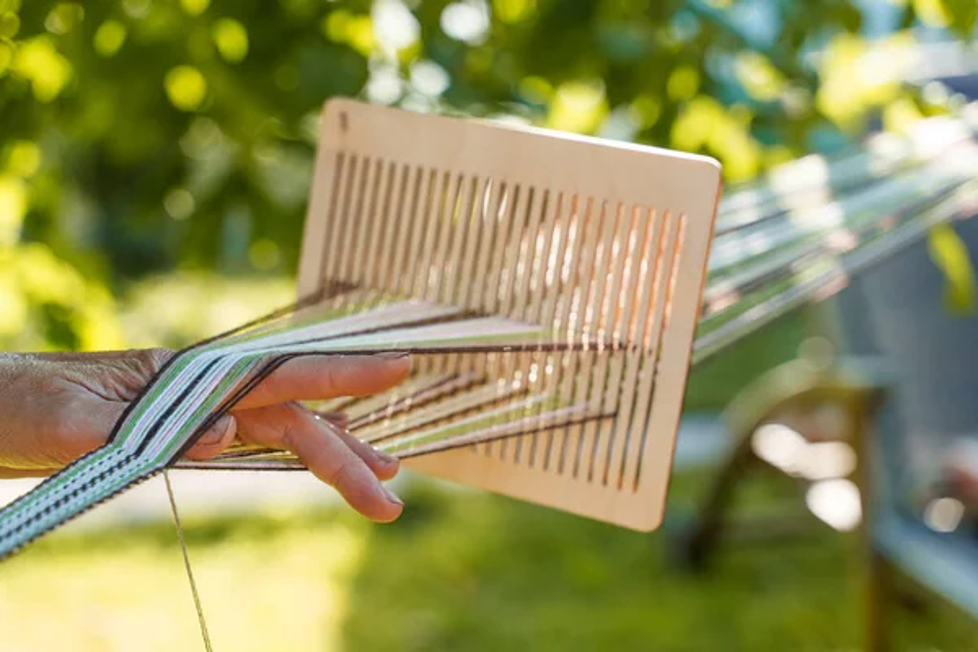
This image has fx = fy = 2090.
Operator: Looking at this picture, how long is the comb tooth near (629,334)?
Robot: 10.9 cm
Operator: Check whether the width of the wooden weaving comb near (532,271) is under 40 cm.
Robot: yes
